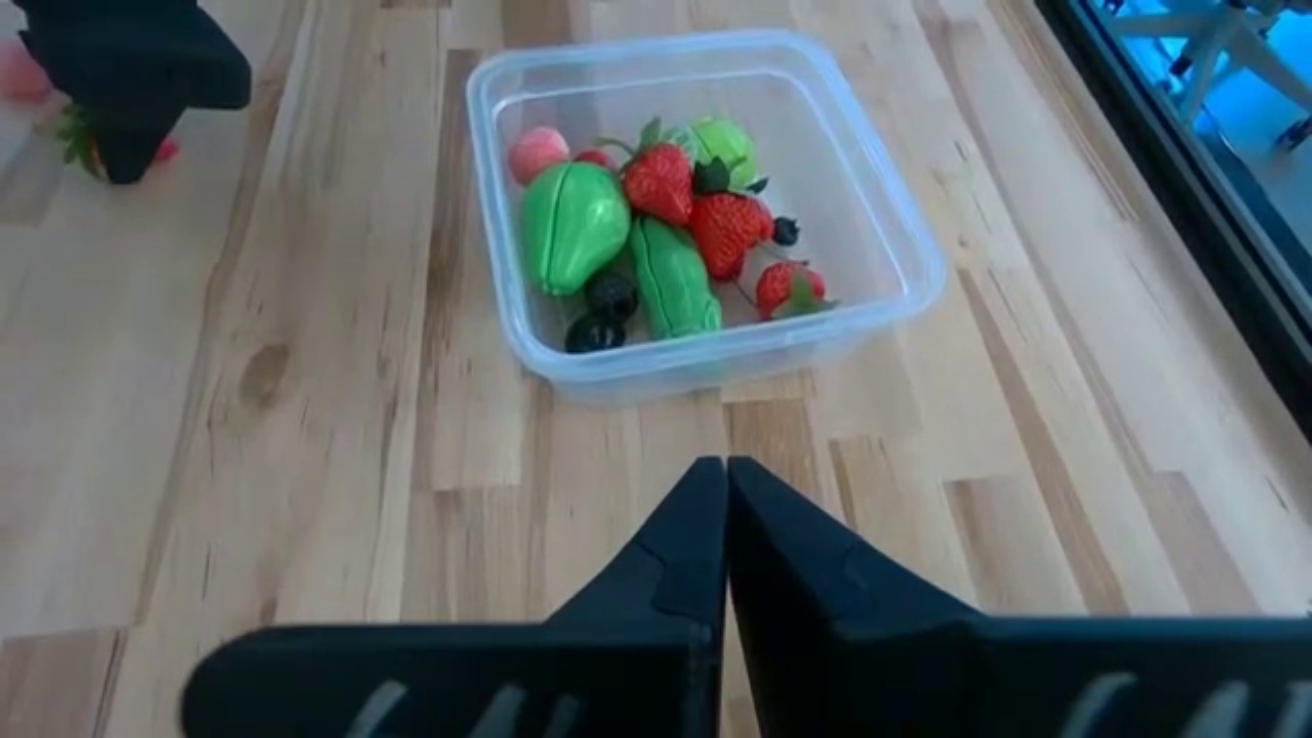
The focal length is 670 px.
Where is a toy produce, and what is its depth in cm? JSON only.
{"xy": [577, 206], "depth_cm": 29.1}
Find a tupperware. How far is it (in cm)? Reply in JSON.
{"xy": [759, 78], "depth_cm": 33.4}
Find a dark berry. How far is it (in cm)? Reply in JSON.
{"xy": [595, 335], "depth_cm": 30.1}
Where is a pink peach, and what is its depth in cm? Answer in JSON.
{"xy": [540, 150], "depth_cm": 30.9}
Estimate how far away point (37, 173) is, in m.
0.33
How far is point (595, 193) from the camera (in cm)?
29.3
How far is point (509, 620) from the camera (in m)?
0.25
